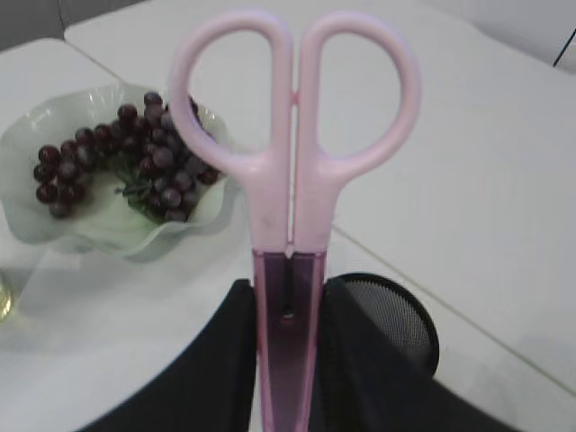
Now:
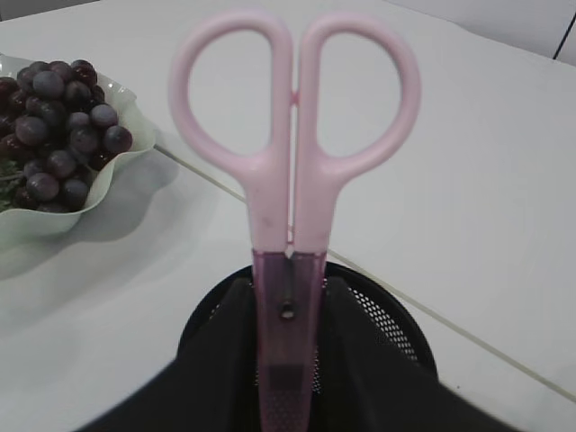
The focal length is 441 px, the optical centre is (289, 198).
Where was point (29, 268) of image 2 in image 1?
[162, 253]
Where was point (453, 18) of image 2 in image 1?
[468, 19]
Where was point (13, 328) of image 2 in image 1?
[163, 296]
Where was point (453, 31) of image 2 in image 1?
[467, 35]
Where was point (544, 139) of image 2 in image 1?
[533, 151]
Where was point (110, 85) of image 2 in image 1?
[206, 113]
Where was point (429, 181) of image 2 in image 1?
[440, 189]
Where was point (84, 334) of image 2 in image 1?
[209, 300]
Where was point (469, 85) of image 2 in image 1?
[477, 96]
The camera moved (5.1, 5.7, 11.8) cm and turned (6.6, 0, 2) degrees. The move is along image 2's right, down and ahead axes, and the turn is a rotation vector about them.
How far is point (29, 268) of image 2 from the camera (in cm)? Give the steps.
Match in image 1: (162, 253)
Lens distortion: small
Without the rotation = (162, 253) rotated by (-6.6, 0, -2) degrees = (162, 310)
Parallax in x = 162 - 29 = 133 px
Pixels from centre = 162 - 289 = -127 px
Depth = (focal length * move right - pixels from centre * move ahead) / parallax = (441 * 5.1 - (-127) * 11.8) / 133 = (2249.1 - (-1498.6)) / 133 = 3747.7 / 133 = 28.2 cm
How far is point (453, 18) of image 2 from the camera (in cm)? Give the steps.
Match in image 1: (468, 19)
Lens distortion: small
Without the rotation = (468, 19) rotated by (-6.6, 0, -2) degrees = (456, 70)
Parallax in y = 70 - 18 = 52 px
Pixels from centre = 70 - 198 = -128 px
Depth = (focal length * move down - pixels from centre * move ahead) / parallax = (441 * 5.7 - (-128) * 11.8) / 52 = (2513.7 - (-1510.4)) / 52 = 4024.1 / 52 = 77.4 cm
